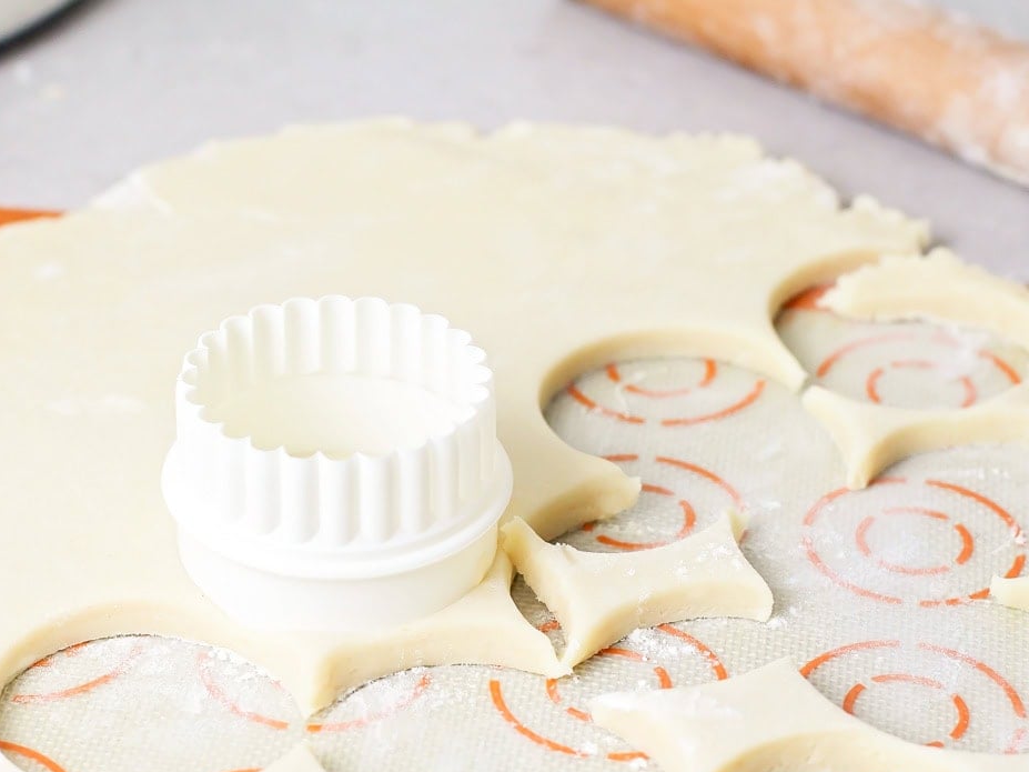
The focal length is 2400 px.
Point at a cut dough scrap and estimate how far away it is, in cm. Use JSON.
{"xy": [637, 583], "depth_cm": 48.7}
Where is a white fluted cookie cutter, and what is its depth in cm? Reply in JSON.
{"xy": [336, 463], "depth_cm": 45.1}
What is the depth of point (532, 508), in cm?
50.6
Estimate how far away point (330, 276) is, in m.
0.597
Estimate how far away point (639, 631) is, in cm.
48.9
